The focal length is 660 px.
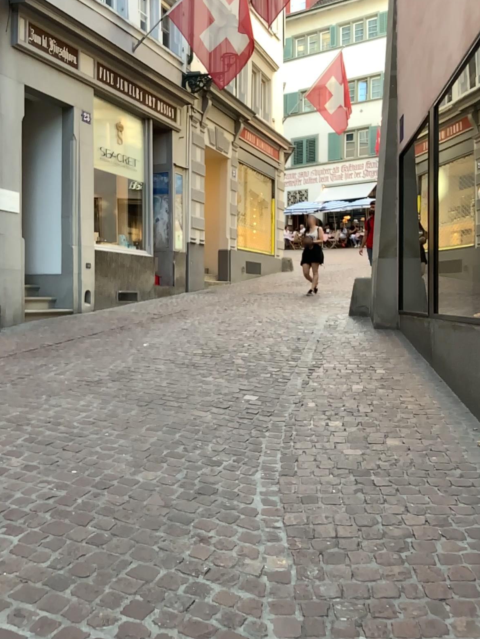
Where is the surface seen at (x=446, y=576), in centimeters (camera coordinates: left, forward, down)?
(-73, 238, 91)

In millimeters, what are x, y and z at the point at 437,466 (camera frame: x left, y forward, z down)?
(-1011, 3413, 751)

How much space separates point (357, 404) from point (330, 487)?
1462 millimetres

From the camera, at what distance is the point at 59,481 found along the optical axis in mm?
3099

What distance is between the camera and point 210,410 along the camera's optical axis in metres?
4.41

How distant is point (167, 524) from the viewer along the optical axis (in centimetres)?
274

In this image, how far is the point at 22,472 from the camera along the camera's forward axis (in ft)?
10.5

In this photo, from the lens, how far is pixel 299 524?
2797 millimetres

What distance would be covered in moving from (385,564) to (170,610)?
32.6 inches

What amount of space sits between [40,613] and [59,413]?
2159 mm

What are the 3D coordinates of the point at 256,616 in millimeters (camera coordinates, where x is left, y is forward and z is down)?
(-52, 2152, 956)

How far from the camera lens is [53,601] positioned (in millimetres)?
2141

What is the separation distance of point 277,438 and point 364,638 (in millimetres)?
1870

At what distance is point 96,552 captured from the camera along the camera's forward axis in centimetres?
248

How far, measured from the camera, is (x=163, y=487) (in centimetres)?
311

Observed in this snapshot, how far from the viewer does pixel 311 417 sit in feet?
14.2
